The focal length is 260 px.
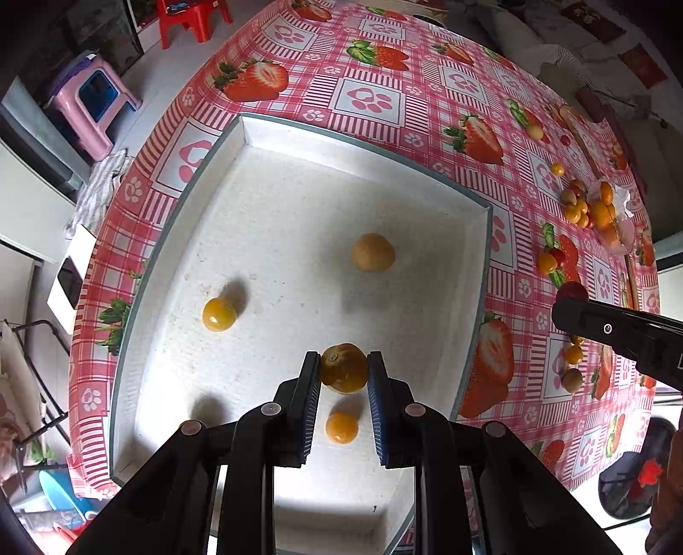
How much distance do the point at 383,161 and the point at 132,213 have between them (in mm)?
187

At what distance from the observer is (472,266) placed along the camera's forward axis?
0.182m

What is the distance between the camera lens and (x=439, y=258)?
7.62 inches

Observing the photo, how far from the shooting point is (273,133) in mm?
171

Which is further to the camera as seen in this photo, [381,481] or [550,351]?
[550,351]

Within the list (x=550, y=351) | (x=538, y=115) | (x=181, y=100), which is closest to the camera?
(x=181, y=100)

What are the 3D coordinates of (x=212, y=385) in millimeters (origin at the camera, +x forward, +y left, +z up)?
(149, 86, -61)

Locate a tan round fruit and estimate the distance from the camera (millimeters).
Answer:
(372, 252), 161 millimeters

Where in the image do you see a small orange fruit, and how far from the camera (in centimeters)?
(341, 427), 14.6 centimeters

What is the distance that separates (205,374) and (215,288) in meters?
0.058

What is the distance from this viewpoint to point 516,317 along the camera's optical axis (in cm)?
20.1

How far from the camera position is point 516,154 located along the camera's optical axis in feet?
0.803

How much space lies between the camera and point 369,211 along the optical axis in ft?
0.625

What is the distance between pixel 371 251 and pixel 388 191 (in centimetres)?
6.8

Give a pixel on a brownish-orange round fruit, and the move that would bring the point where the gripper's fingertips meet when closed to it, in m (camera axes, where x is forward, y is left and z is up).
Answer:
[343,368], offset (-0.019, 0.000, 0.002)

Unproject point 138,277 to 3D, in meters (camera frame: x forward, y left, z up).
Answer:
(0.147, 0.147, 0.010)

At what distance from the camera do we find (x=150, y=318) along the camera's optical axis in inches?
5.55

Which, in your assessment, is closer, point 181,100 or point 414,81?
point 181,100

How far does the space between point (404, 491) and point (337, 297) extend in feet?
0.498

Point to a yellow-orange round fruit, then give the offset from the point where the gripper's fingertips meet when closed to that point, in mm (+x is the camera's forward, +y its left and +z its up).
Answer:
(219, 314), offset (11, 73, 22)

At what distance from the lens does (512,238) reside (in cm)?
21.6
